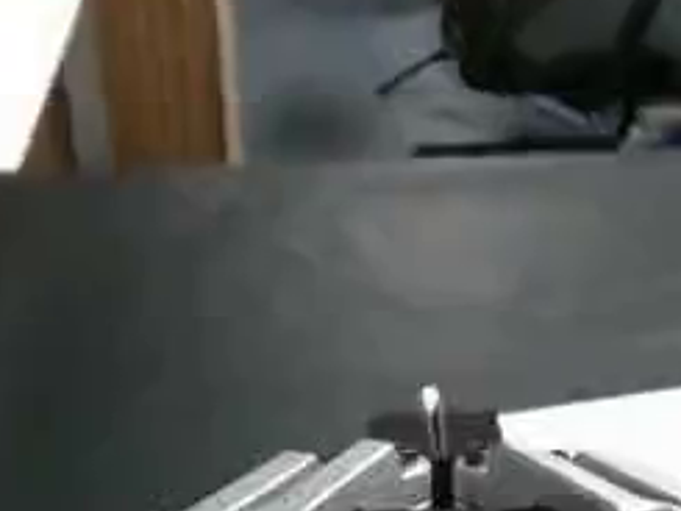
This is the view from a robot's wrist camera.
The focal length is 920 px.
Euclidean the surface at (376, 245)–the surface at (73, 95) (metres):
0.741
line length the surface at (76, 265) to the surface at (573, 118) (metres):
2.134
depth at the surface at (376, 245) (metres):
0.478
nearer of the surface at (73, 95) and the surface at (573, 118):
surface at (73, 95)
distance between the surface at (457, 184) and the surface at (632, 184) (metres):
0.103
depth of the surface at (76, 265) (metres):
0.464
